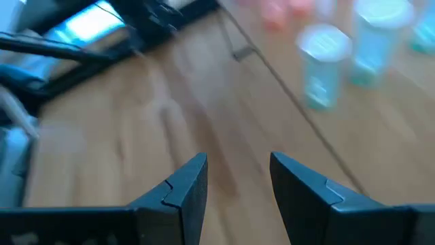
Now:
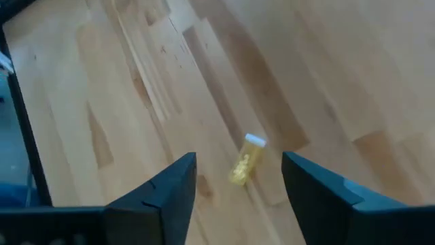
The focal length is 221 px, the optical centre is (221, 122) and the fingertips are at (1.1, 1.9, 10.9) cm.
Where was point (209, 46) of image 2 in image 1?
[175, 121]
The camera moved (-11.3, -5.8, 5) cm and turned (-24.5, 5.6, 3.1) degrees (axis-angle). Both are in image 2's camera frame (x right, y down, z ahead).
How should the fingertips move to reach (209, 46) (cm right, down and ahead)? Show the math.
In image 1: (175, 121)
Lens distortion: small
Without the rotation = (175, 121) rotated by (24.5, -5.6, -3.1) degrees = (143, 22)
Parallax in x = 143 - 209 = -66 px
Pixels from centre = 143 - 221 = -78 px
Depth = (focal length × move right - pixels from centre × move ahead) / parallax = (221 × (-11.3) - (-78) × 5) / (-66) = (-2497.3 - (-390)) / (-66) = -2107.3 / (-66) = 31.9 cm
Right of the camera ≈ -1.9 cm
Down from the camera ≈ -11.1 cm
From the fingertips = (right, down, depth) - fingertips = (-1.9, -11.1, 31.9) - (1.1, 1.9, 10.9) = (-3.0, -13.0, 21.0) cm
Is that point where the fingertips would close? no
